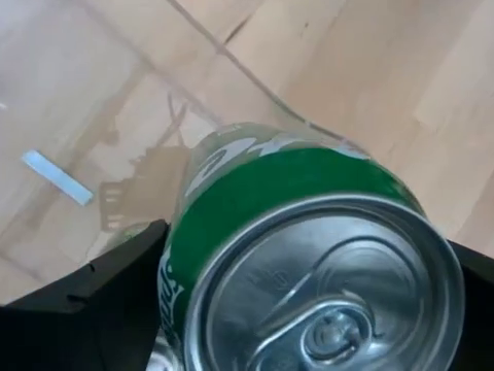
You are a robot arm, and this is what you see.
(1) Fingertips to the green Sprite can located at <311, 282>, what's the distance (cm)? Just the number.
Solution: 4.1
